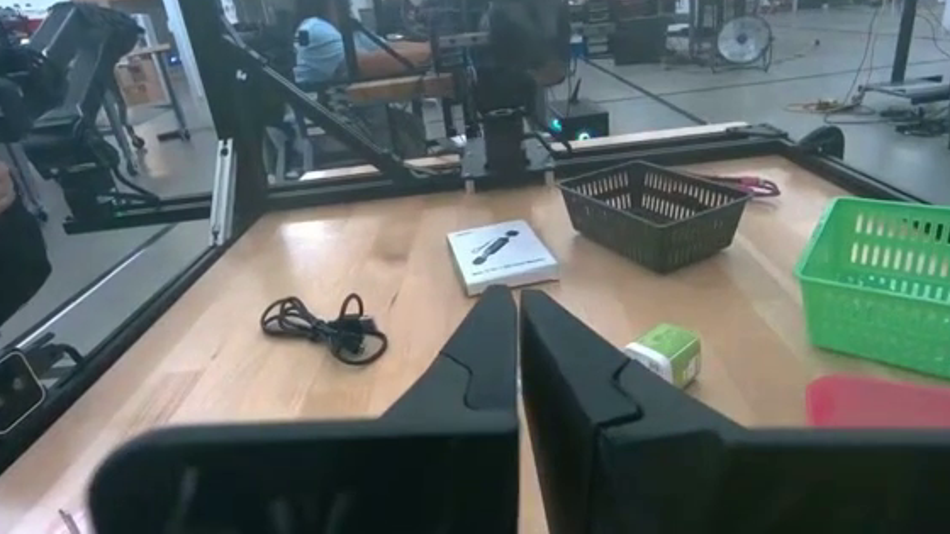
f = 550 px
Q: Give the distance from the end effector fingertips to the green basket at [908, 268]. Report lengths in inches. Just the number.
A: 17.2
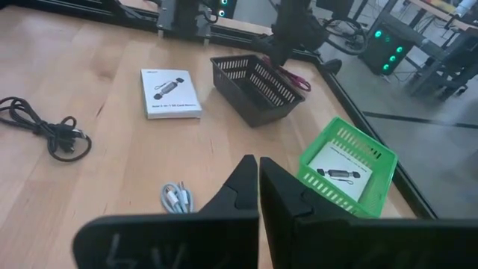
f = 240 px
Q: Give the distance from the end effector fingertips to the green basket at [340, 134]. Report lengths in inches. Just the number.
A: 13.8
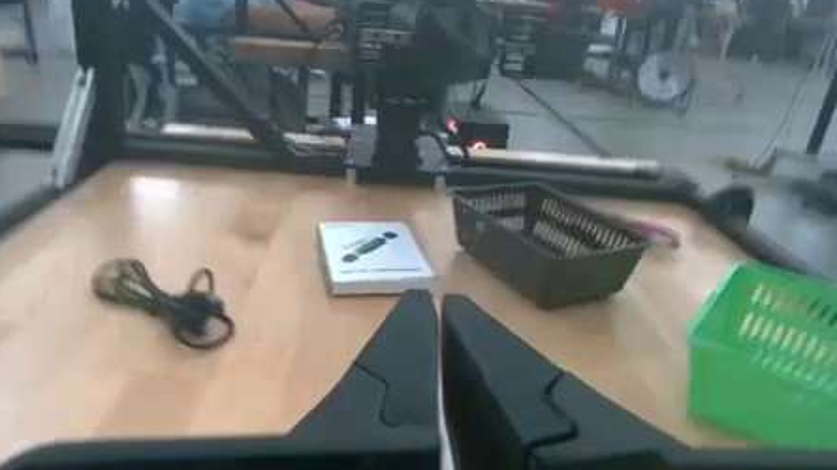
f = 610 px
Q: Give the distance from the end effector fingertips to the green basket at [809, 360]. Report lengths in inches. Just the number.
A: 17.2
